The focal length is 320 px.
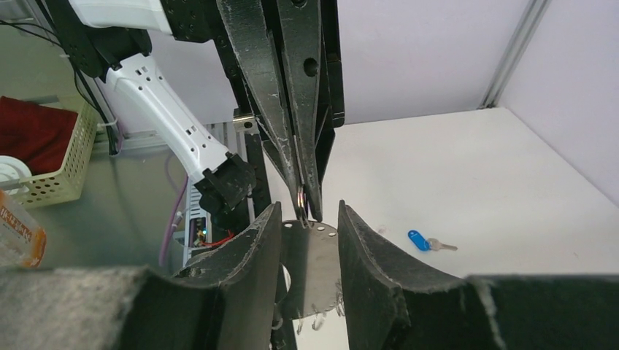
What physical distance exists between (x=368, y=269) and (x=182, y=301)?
0.156 ft

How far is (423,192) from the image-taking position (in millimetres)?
663

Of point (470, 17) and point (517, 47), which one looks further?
point (517, 47)

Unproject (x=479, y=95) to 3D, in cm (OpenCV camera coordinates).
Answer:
(49.9, -23.8, 92.9)

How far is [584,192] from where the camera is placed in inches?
26.50

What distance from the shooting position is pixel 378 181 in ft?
2.236

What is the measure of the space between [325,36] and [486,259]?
531mm

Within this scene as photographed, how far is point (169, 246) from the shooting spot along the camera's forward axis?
1.824 ft

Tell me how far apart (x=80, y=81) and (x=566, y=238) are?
101.3 centimetres

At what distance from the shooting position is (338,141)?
769 millimetres

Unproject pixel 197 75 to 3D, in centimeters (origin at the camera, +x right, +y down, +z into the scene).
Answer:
(-26.0, -22.6, 71.0)

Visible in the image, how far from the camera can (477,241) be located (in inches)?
22.91

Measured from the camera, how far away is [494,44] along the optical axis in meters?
0.813

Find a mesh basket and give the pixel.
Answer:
[62,171]

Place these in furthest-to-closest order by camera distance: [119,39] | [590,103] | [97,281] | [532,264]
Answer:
[590,103]
[532,264]
[119,39]
[97,281]

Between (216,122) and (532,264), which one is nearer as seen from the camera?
(532,264)

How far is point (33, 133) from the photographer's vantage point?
0.671m

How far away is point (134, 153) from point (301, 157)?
68.6 centimetres
